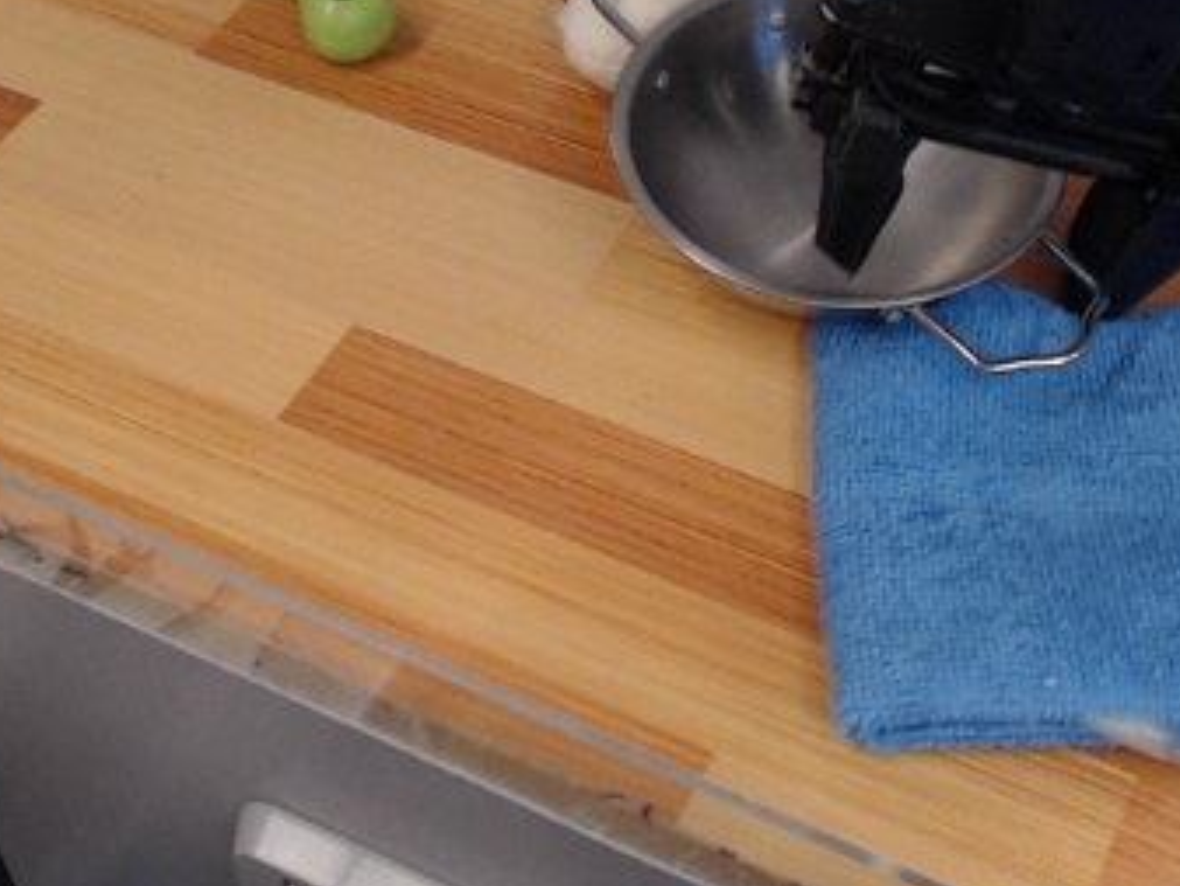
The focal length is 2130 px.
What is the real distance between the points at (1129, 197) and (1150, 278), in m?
0.018
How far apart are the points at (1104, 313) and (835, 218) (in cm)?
6.5
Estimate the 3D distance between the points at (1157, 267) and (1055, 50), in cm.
6.6
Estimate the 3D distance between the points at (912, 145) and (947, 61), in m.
0.020
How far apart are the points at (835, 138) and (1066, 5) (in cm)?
5.9
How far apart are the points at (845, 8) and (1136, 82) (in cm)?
5.6
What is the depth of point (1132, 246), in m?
0.437
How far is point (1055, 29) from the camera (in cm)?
39.3
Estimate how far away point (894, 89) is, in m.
0.416
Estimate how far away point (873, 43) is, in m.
0.418
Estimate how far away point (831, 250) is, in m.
0.447
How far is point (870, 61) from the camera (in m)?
0.415
